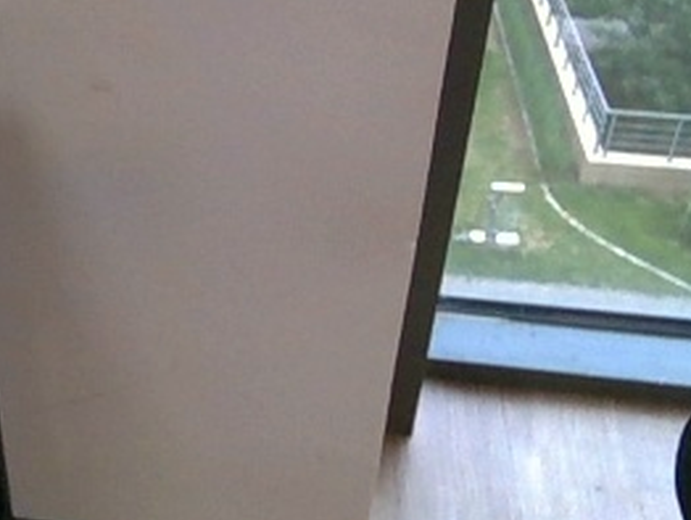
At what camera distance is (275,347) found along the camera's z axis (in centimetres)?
64.4

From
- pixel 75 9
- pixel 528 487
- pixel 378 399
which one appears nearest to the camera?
pixel 75 9

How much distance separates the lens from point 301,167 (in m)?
0.57

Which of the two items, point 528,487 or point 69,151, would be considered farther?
point 528,487

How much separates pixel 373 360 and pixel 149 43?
24.6 centimetres

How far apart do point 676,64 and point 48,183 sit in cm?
61.7

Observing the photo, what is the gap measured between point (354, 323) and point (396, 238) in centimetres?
6.6

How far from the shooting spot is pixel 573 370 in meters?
1.11

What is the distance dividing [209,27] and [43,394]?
0.28 m

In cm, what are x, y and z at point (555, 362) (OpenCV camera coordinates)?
(20.5, 10.2, 111.5)

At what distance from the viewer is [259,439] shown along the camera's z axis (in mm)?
694

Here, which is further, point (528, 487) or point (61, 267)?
point (528, 487)

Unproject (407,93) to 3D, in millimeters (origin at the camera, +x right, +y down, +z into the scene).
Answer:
(30, -85, 543)

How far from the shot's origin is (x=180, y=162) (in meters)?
0.56

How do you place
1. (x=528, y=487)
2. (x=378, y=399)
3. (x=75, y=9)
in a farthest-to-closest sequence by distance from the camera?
(x=528, y=487), (x=378, y=399), (x=75, y=9)

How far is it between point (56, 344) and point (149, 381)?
6.4 centimetres

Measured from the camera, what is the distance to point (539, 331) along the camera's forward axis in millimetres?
1156

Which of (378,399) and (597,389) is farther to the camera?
(597,389)

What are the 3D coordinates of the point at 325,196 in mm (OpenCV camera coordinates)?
(-12, -35, 579)

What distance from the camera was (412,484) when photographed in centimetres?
102.2

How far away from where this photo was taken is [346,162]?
22.30 inches

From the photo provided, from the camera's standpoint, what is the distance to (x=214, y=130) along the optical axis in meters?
0.55

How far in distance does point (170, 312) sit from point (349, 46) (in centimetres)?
19.9
